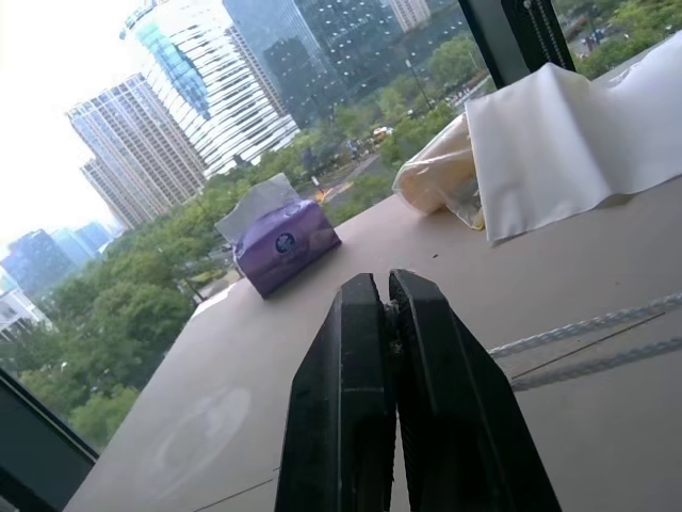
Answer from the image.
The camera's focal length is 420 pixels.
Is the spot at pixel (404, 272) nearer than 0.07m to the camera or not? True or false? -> False.
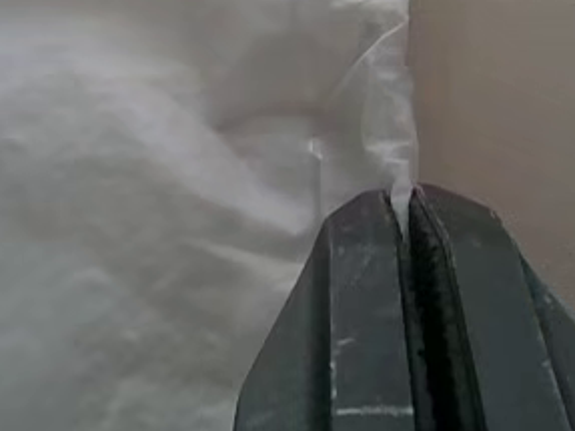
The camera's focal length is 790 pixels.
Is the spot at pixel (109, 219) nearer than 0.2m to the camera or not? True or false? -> True.
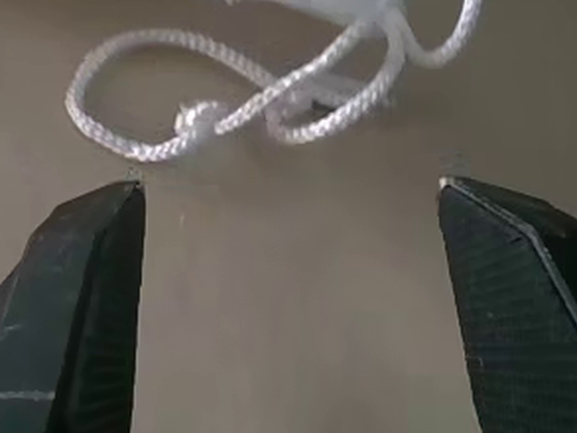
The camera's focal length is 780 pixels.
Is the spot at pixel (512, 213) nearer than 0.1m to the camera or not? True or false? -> True.
